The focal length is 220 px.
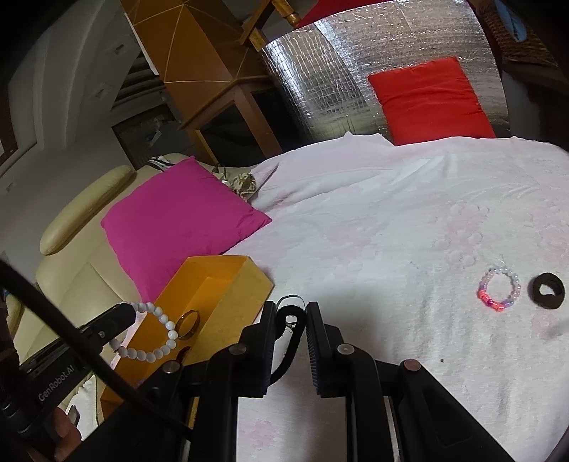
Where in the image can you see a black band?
(296, 338)

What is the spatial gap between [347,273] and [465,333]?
0.17m

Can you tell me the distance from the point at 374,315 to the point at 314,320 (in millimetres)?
141

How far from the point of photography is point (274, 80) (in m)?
0.80

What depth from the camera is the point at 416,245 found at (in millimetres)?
250

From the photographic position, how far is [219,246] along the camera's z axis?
50.0 cm

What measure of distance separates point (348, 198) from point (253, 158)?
66.3 cm

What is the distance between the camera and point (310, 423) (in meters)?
0.15

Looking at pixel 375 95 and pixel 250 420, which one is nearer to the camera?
pixel 250 420

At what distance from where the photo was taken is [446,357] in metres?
0.14

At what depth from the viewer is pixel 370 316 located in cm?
21.4

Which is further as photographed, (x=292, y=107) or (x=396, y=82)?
(x=292, y=107)

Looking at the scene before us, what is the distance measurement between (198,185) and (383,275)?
1.684 ft

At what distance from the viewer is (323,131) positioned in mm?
924

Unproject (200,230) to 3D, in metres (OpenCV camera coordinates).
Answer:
(-0.207, -0.050, 0.490)

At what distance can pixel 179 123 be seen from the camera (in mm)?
3440

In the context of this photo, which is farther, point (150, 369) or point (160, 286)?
point (160, 286)

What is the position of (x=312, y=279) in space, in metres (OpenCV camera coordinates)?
(0.034, 0.039, 0.299)
